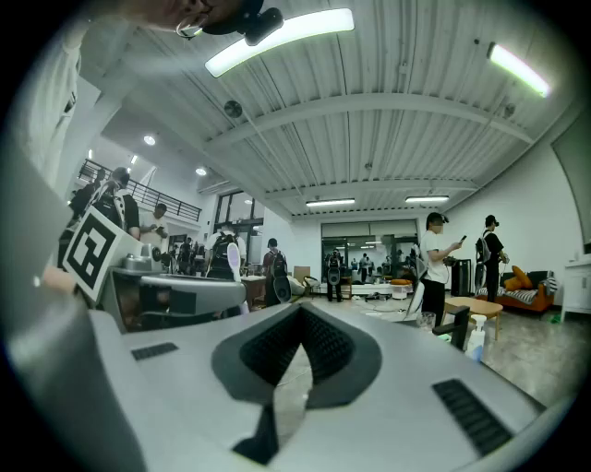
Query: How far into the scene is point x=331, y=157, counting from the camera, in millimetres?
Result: The z-distance from the camera to point x=331, y=157 is 2161 millimetres.
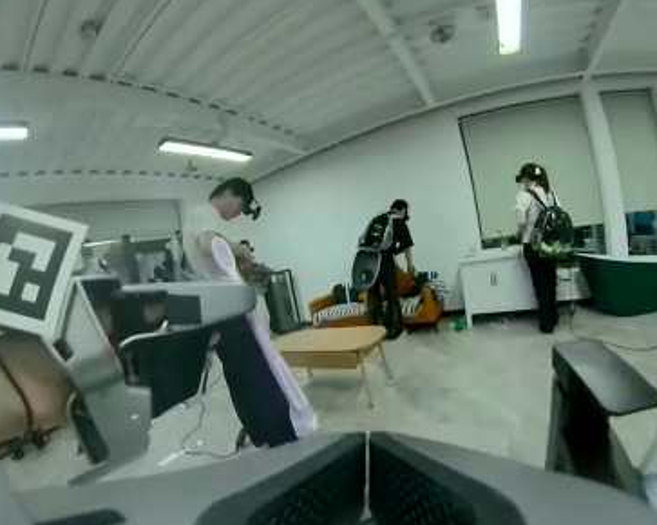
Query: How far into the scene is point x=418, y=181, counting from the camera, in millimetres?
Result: The z-distance from the camera to point x=418, y=181 is 3352 millimetres.
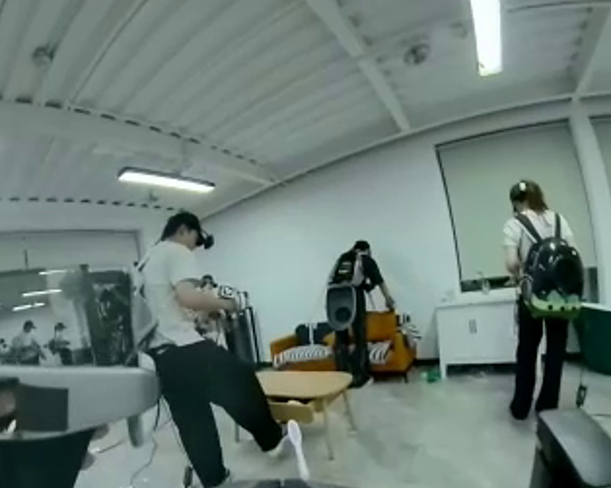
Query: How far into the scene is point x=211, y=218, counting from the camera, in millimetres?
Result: The z-distance from the camera to point x=211, y=218 is 4876 millimetres.
